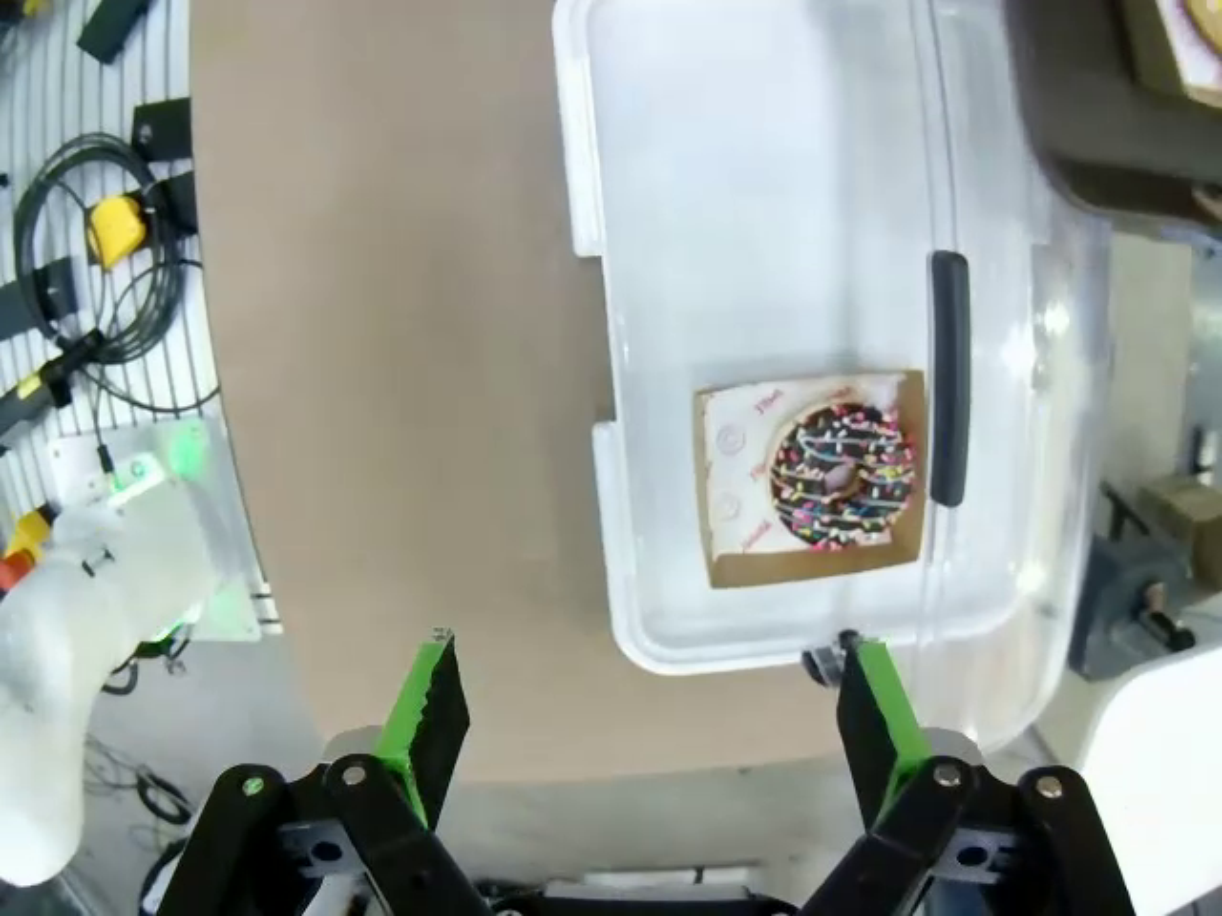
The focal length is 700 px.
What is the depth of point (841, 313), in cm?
40.6
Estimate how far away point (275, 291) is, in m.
0.409
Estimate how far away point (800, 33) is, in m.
0.348
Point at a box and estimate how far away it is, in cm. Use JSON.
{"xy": [745, 420], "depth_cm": 41.7}
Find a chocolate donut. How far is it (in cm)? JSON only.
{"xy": [842, 472], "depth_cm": 40.9}
